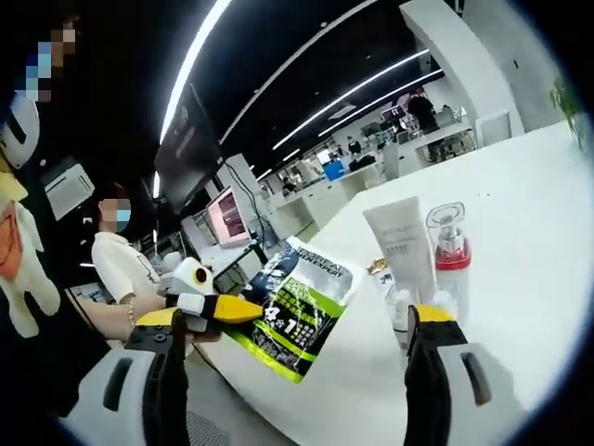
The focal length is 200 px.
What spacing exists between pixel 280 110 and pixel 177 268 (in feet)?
14.459

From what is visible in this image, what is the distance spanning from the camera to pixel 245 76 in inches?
86.61

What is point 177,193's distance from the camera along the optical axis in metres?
0.842

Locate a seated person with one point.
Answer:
(116,265)

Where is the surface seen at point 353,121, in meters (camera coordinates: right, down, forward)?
(1.719, -2.992, 5.007)

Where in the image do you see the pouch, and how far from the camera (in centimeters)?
(299, 307), 17.8 centimeters

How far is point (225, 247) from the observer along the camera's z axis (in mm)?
934

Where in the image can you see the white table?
(520, 214)

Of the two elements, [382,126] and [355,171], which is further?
[382,126]

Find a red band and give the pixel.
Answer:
(447,249)

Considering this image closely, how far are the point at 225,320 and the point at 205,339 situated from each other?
0.229 ft

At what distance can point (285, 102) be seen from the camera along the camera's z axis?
140.98 inches

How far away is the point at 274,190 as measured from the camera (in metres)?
5.242

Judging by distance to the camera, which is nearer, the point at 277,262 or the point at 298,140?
the point at 277,262

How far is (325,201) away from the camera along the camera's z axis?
2961 millimetres

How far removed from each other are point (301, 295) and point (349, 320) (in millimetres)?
180

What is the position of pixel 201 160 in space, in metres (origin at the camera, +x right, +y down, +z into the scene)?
(-0.334, -0.229, 0.628)

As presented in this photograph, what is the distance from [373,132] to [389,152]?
3480mm

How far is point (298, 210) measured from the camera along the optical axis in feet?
13.705

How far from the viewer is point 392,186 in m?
0.932

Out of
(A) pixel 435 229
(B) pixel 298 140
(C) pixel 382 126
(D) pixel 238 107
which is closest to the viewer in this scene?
(A) pixel 435 229

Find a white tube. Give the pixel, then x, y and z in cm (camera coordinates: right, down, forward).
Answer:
(402, 243), at (10.5, 2.0, 17.0)
